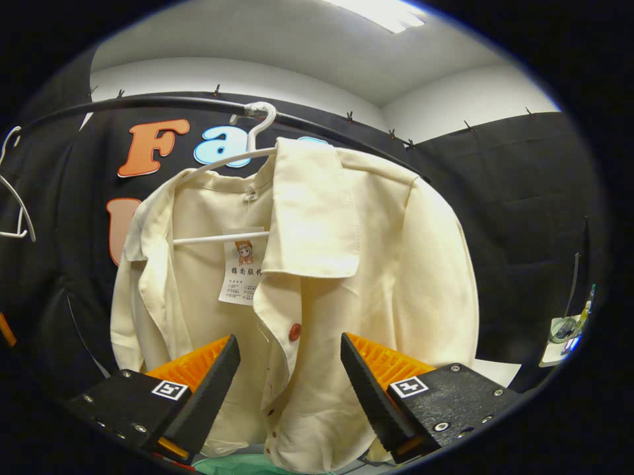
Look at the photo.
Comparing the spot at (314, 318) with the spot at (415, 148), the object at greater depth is the spot at (415, 148).
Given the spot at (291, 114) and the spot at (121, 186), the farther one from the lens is the spot at (291, 114).
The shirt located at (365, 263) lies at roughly 18 cm from the camera.
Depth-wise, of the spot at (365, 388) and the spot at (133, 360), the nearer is the spot at (365, 388).
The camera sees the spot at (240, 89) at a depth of 144 cm.
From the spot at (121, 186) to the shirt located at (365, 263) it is 91 cm.
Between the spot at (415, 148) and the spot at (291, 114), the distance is 103 cm.
